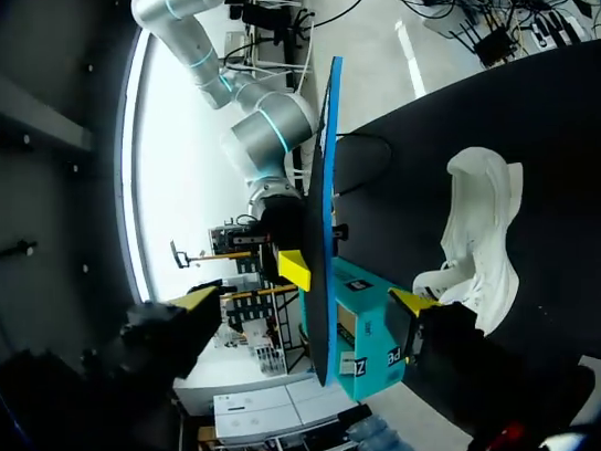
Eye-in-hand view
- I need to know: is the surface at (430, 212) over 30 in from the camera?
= nope
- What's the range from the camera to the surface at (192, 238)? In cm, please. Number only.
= 295.6
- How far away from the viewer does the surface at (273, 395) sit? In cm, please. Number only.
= 280.7
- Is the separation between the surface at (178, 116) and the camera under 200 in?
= yep
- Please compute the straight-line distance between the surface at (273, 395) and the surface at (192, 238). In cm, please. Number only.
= 261.0
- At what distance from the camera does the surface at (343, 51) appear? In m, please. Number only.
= 1.775
